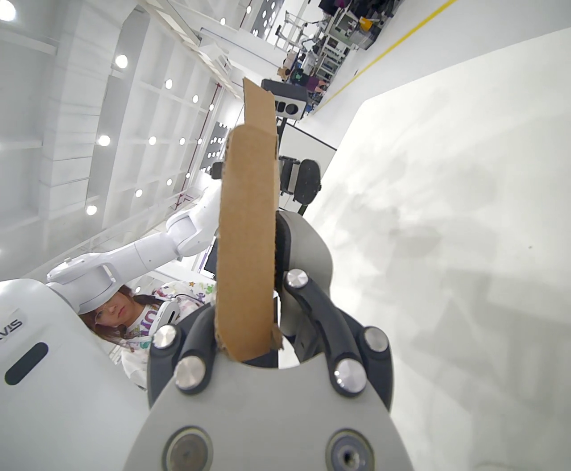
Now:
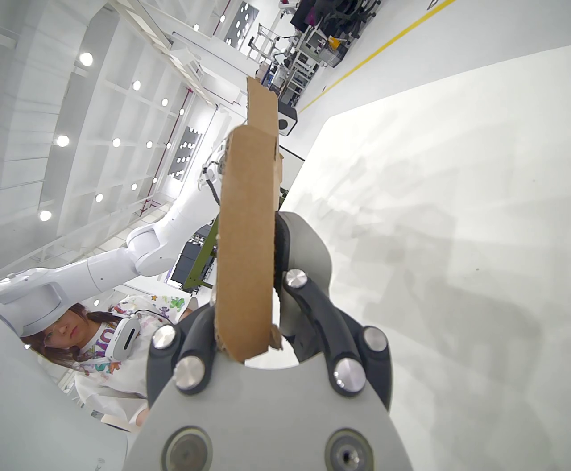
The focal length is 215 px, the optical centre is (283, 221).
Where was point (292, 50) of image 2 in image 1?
[321, 35]
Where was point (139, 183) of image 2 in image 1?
[174, 178]
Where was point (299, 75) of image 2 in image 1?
[328, 60]
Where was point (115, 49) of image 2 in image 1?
[148, 50]
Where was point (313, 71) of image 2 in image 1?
[343, 55]
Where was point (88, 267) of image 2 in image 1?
[136, 250]
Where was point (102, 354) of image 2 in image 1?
[146, 333]
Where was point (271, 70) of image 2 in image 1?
[299, 58]
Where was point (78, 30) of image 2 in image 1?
[112, 34]
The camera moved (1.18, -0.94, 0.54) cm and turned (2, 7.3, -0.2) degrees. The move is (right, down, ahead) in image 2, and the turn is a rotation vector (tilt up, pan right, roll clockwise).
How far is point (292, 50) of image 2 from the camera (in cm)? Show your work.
Match in image 1: (321, 35)
Lens distortion: too large to triangulate
Depth ~ 293.4 cm
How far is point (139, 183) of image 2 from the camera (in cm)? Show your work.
Match in image 1: (174, 178)
Lens distortion: small
Without the rotation = (174, 178) rotated by (-2, -7.3, 0.2) degrees = (138, 182)
Parallax in x = 138 - 139 = -1 px, too small to triangulate
Depth ~ 572.9 cm
